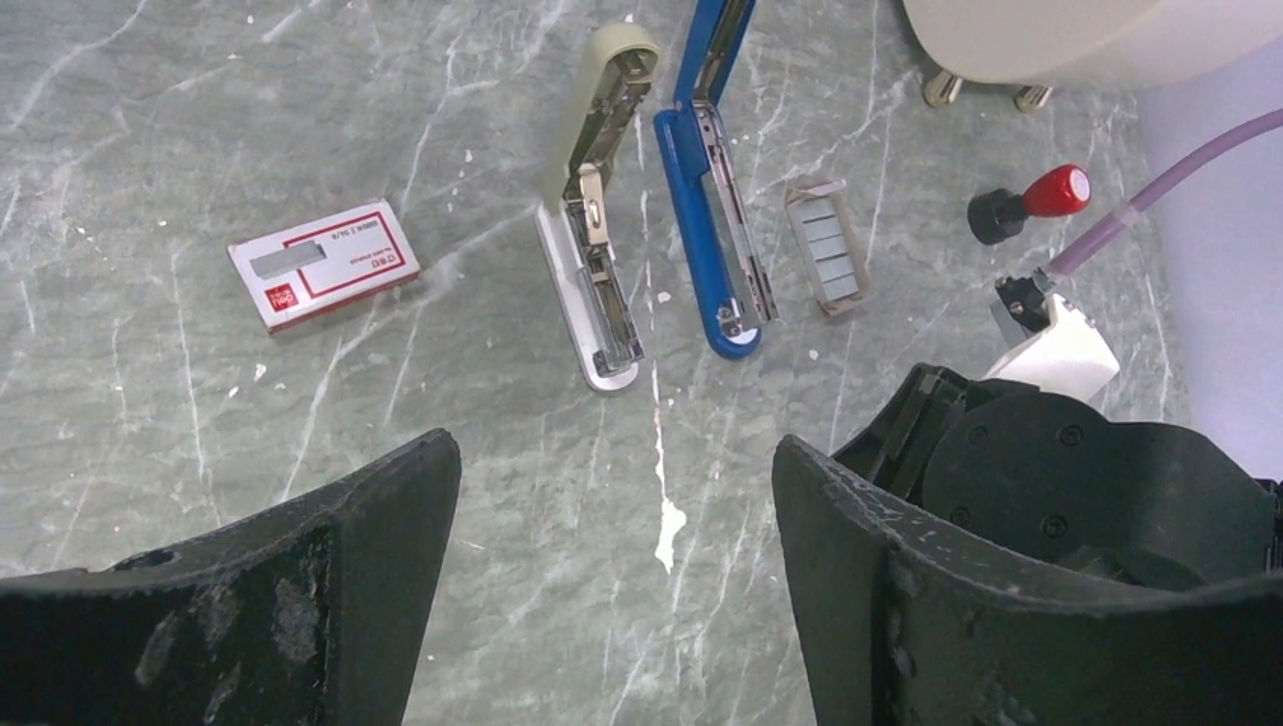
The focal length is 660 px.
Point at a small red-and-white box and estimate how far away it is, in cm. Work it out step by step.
Location: (318, 265)
Edges: (249, 290), (403, 232)
Size in pixels = √((403 − 249)² + (290 − 232)²) = 165 px
Physical size ≈ 6.8 cm
Distance from the camera = focal length × physical size ÷ size in pixels = 660 × 6.8 ÷ 165 = 27.2 cm
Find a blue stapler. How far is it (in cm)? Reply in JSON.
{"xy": [733, 286], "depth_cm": 37.4}
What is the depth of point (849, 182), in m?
0.461
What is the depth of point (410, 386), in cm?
30.5
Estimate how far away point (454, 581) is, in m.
0.301
